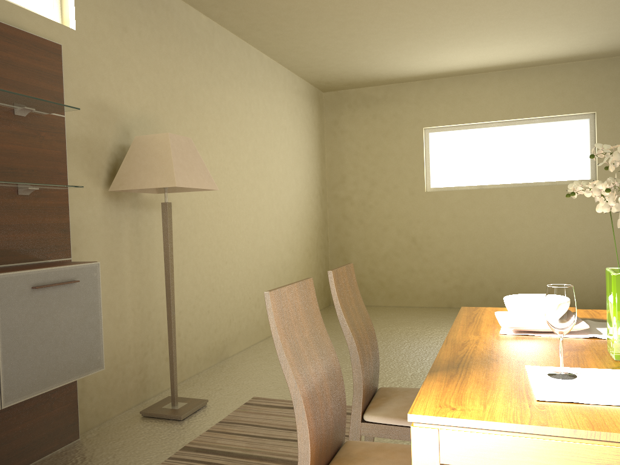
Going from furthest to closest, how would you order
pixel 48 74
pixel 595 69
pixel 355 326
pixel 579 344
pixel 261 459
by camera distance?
pixel 595 69
pixel 48 74
pixel 261 459
pixel 355 326
pixel 579 344

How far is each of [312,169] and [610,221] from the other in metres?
3.65

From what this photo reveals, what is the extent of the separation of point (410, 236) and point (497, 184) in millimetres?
1289

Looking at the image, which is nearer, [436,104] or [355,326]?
[355,326]

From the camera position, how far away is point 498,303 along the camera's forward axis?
22.4ft

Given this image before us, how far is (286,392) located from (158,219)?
154 centimetres

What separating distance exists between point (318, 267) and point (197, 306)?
9.76 ft

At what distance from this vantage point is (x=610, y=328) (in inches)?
59.9

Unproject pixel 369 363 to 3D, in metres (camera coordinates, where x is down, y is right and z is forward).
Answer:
(0.53, 0.24, 2.16)

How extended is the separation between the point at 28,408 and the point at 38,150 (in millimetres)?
1351

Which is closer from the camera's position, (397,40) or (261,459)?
(261,459)

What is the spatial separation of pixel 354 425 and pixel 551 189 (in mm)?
5448

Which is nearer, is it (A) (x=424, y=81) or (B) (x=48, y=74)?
(B) (x=48, y=74)

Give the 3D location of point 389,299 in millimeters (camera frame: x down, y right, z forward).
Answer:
(909, 1082, 7298)

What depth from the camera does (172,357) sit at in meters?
3.49

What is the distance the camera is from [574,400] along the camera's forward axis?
118 centimetres

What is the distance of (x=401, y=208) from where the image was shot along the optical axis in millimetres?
7202

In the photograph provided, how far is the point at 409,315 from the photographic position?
21.6ft

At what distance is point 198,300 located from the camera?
14.4 feet

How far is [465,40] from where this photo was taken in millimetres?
5488

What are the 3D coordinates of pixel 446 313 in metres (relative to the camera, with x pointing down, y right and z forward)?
(1.00, 1.68, 6.62)

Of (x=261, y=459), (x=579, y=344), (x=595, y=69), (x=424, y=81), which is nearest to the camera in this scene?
(x=579, y=344)

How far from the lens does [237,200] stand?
5.06 metres
